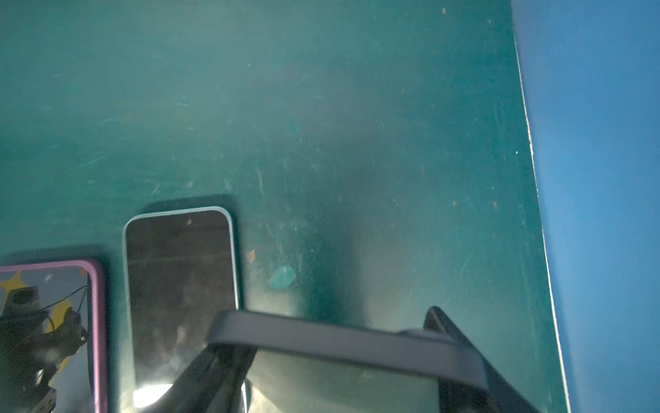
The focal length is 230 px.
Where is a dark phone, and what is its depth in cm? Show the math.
Pixel: (179, 260)
Edges: (130, 309), (238, 302)
Apparent size = √((238 - 130)² + (309 - 302)²) = 108 px
Actual size ≈ 7.2 cm
Distance from the camera = focal length · actual size / apparent size = 230 · 7.2 / 108 = 15.3 cm
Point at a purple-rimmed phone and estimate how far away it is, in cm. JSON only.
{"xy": [60, 327], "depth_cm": 15.3}
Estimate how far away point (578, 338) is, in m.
0.207
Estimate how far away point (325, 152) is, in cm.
18.8
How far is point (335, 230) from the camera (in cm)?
18.5
